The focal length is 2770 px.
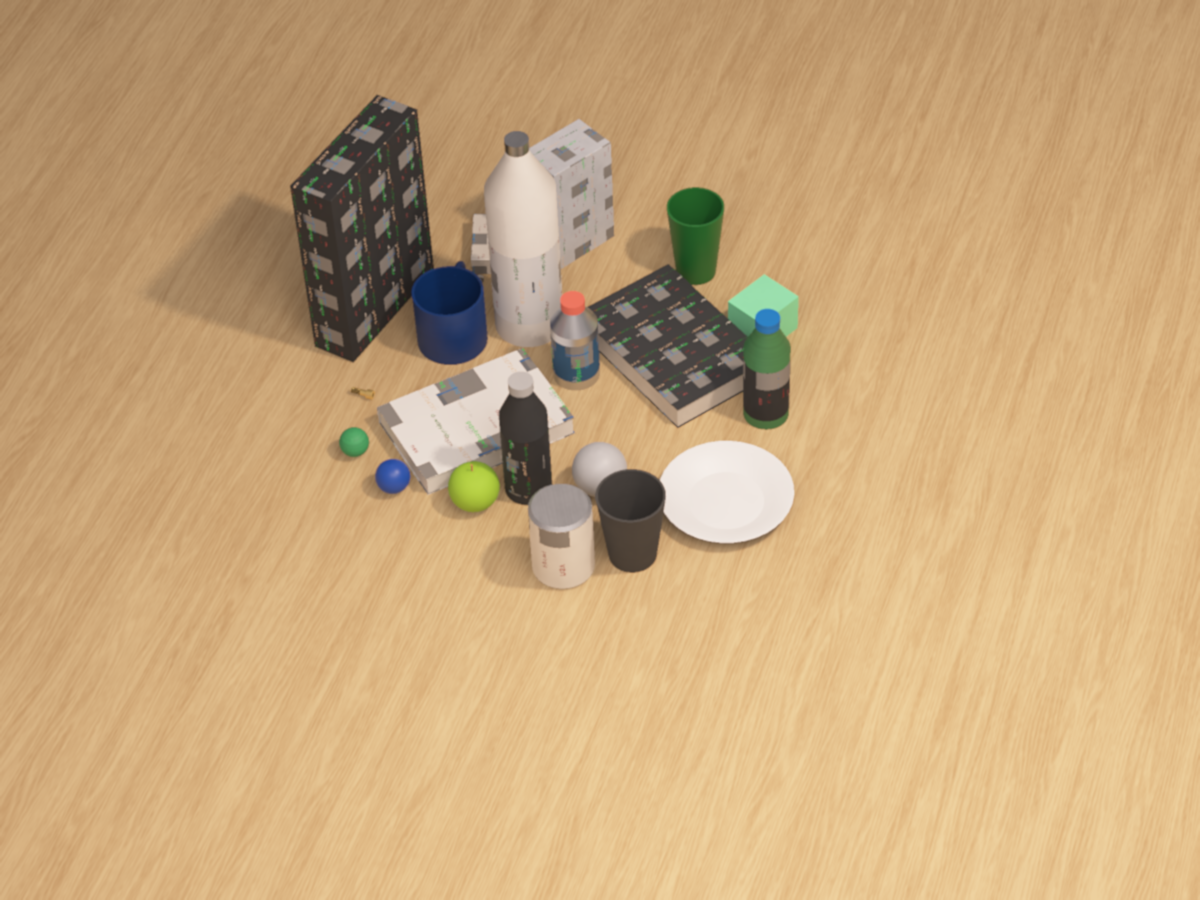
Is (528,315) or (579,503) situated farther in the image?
(528,315)

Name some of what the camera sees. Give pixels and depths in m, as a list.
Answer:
- cup [695,232]: 3.499 m

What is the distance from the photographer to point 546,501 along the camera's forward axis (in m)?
3.194

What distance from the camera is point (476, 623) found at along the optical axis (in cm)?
321.7

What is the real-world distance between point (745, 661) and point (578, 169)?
2.352 feet

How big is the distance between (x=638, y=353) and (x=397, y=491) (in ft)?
1.176

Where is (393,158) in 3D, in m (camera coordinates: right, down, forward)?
(-0.253, -0.358, 3.402)

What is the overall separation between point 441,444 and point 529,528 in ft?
0.721

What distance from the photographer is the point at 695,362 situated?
3443mm

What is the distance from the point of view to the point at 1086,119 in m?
3.774

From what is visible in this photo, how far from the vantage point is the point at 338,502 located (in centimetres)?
335.0

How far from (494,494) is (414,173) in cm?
44.2

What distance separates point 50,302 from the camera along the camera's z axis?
3599 mm

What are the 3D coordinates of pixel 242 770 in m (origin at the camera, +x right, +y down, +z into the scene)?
(-0.398, 0.357, 3.087)

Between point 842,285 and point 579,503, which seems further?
point 842,285

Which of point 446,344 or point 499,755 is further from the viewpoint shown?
point 446,344

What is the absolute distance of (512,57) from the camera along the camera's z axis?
153.59 inches

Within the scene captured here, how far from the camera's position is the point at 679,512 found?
330.6 centimetres
